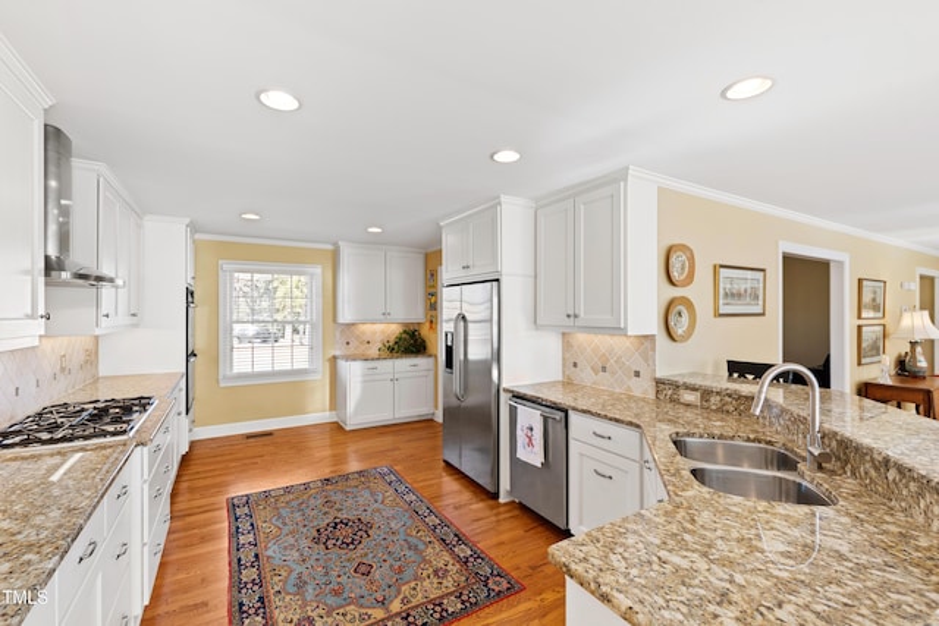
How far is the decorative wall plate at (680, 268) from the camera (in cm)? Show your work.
Edges: (680, 243), (680, 287)
Physical size ~ 30.5 cm
Size in the image = 287 - 243 = 44 px
Focal length ~ 420 px
Distance from the camera = focal length * physical size / size in the image = 420 * 30.5 / 44 = 291.1 cm
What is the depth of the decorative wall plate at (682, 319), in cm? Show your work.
Edges: (680, 296), (680, 343)
Physical size ~ 32.5 cm
Size in the image = 343 - 296 = 47 px
Distance from the camera = focal length * physical size / size in the image = 420 * 32.5 / 47 = 290.4 cm
